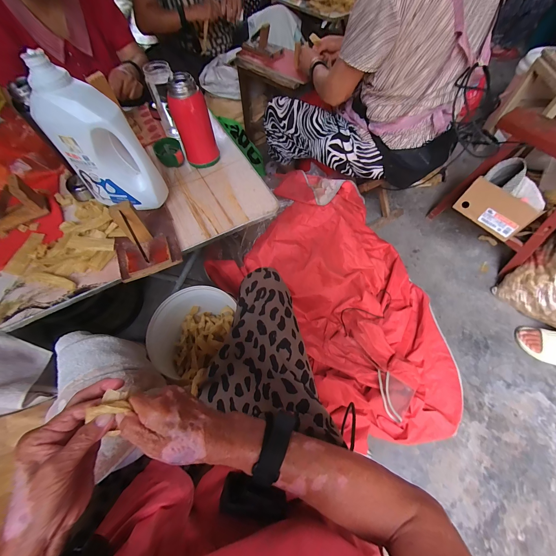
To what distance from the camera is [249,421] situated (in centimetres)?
29.5

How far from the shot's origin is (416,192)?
51.88 inches

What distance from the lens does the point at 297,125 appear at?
886 mm

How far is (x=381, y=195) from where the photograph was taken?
1.182 m

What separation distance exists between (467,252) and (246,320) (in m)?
1.130

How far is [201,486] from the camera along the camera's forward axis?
0.321 metres

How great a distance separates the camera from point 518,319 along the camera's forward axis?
3.222ft

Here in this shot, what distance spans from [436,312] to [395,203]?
22.69 inches

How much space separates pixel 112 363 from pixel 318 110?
95.2 centimetres

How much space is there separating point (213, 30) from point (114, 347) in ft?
5.034

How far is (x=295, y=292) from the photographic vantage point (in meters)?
0.945

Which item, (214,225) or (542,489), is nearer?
(214,225)

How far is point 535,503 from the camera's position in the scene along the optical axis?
0.753 m

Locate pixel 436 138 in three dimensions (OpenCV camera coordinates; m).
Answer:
(0.496, -0.440, 0.817)

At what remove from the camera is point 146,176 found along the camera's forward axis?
1.666ft

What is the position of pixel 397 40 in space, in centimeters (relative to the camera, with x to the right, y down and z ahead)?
(27.9, -55.8, 60.5)

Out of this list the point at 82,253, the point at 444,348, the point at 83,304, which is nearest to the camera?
the point at 82,253

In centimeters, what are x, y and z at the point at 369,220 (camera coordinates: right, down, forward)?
(43.9, -27.8, 125.1)

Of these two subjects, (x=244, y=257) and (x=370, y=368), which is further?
(x=244, y=257)

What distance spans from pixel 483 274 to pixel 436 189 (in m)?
0.482

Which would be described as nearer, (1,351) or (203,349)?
(1,351)

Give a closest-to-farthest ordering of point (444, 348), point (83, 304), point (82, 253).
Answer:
1. point (82, 253)
2. point (83, 304)
3. point (444, 348)

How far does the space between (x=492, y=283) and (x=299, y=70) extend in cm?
114.9
